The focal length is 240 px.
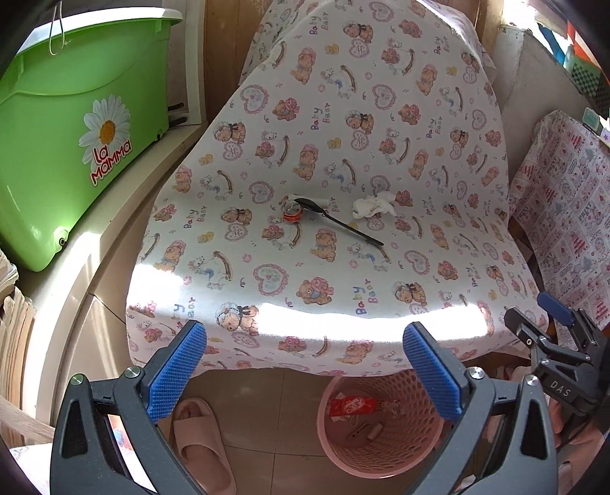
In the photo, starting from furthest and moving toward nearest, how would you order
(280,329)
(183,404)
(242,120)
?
1. (183,404)
2. (242,120)
3. (280,329)

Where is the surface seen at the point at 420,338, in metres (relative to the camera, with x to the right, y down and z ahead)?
(0.050, 0.037, 0.087)

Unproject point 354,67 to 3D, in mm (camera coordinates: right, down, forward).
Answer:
(64, -236, 220)

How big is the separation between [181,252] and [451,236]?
35.5 cm

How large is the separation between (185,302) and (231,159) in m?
0.19

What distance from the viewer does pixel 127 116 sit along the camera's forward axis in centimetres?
23.9

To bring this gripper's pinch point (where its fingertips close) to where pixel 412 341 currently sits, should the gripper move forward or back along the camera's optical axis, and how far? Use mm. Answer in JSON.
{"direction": "back", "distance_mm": 37}

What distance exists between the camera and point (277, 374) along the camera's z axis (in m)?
0.54

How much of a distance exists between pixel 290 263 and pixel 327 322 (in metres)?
0.07

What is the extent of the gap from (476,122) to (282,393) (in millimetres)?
691

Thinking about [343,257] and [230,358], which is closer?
[230,358]

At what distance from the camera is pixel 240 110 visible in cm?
22.6

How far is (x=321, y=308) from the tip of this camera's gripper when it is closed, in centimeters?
7.8

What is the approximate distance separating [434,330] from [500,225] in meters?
0.32

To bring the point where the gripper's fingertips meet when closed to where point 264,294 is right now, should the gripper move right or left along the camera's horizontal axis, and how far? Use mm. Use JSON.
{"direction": "left", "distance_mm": 35}

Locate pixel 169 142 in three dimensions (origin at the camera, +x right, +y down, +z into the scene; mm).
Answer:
(-259, -216, 362)

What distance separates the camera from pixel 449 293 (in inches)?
8.94

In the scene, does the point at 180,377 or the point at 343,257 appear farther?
the point at 343,257

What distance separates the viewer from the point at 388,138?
28.0 cm

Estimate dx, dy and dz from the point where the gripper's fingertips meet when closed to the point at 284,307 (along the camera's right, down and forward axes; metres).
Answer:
(-0.017, 0.012, 0.071)

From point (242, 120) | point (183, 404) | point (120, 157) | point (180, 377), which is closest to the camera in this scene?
point (180, 377)

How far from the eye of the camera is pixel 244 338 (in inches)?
7.42

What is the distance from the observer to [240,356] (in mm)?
205

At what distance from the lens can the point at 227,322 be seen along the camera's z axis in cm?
18.6

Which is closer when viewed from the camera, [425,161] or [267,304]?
[267,304]

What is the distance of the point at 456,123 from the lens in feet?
0.84

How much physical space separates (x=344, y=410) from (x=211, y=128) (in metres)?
0.61
